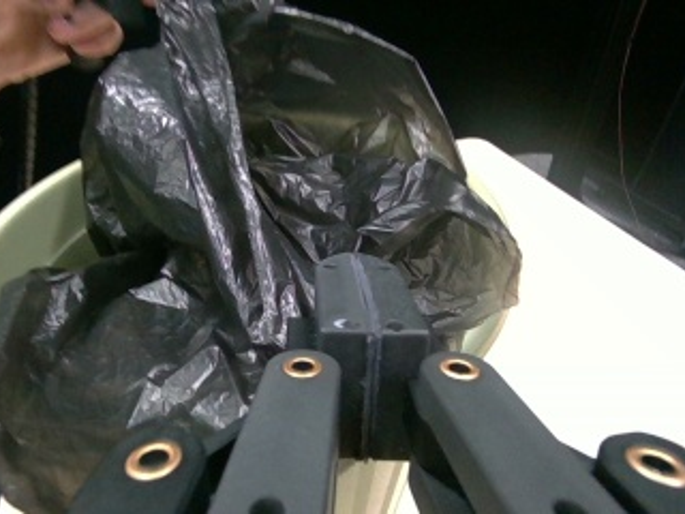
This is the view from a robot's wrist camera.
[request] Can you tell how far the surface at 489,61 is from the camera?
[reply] 142.6 cm
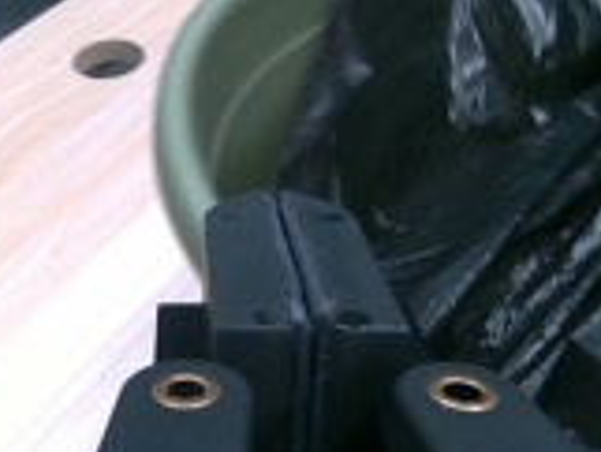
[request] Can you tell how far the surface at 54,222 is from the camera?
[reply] 43.5 cm
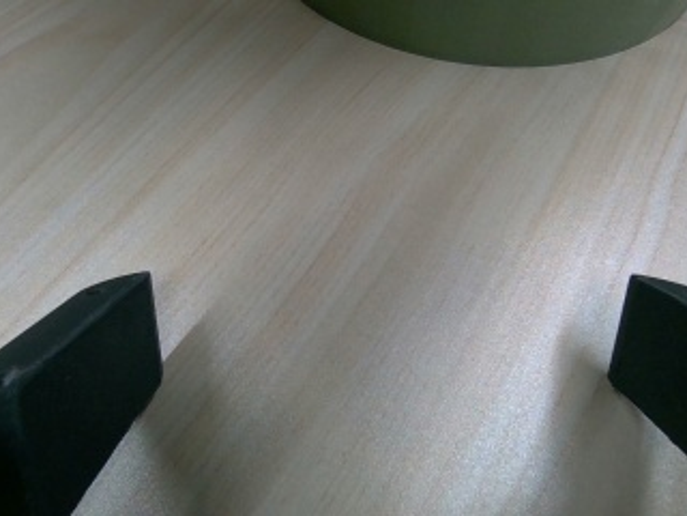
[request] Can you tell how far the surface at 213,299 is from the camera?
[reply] 10.6 cm
